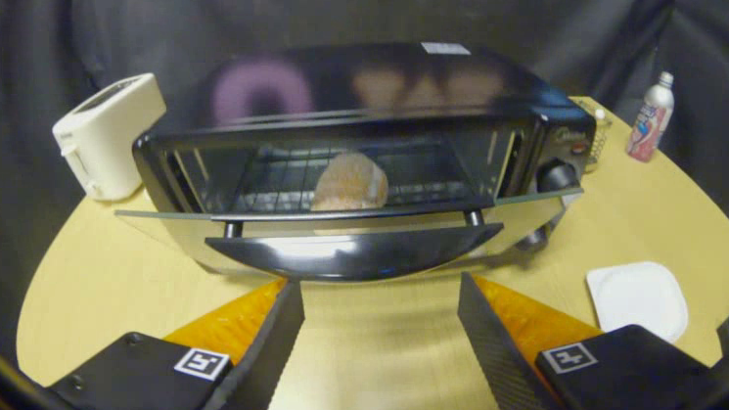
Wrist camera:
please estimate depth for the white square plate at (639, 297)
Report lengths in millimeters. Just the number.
244
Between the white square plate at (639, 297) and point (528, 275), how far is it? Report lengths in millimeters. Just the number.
147
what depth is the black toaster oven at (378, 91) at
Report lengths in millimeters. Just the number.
207
